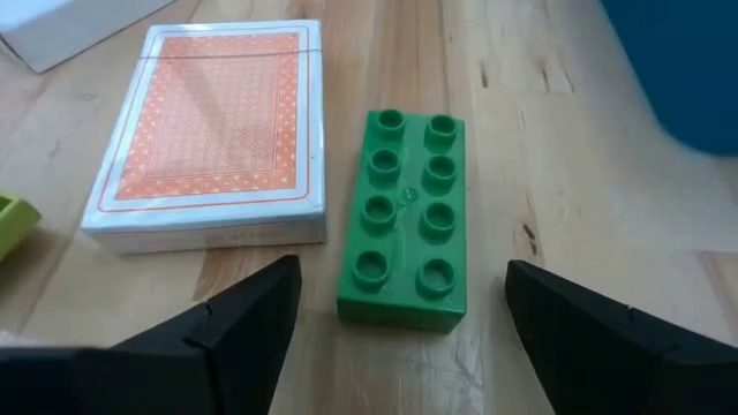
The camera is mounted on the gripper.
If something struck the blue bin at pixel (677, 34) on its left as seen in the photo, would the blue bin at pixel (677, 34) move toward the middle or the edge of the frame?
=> the edge
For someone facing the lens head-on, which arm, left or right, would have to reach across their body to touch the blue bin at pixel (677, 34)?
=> right
